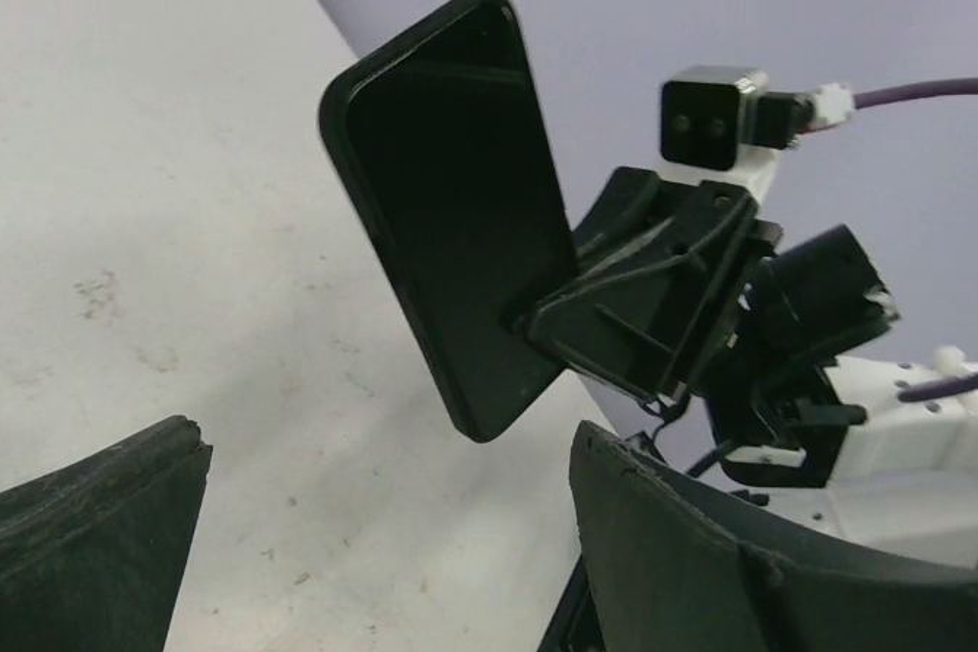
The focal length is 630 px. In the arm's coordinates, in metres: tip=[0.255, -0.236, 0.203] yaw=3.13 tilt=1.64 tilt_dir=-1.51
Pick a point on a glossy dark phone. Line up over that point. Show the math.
Glossy dark phone: pixel (431, 110)
Where the gripper would land: (57, 644)
Error right in the picture ≈ -0.021 m, ignoring height (the point only appears right of the landing spot because of the viewpoint)
Error up in the picture ≈ 0.079 m
Picture right, in the arm's axes = (cos(yaw), sin(yaw)) = (cos(3.13), sin(3.13)) = (-1.000, 0.012)
Picture up, in the arm's axes = (-sin(yaw), cos(yaw)) = (-0.012, -1.000)
Move = error right * picture right + error up * picture up = -0.021 * (-1.000, 0.012) + 0.079 * (-0.012, -1.000) = (0.020, -0.079) m
Goal = tip + move = (0.255, -0.236) + (0.020, -0.079) = (0.275, -0.315) m
Distance to move = sqrt(0.020^2 + (-0.079)^2) = 0.081 m
Lined up already (within 0.02 m)? 0.081 >= 0.02, so no
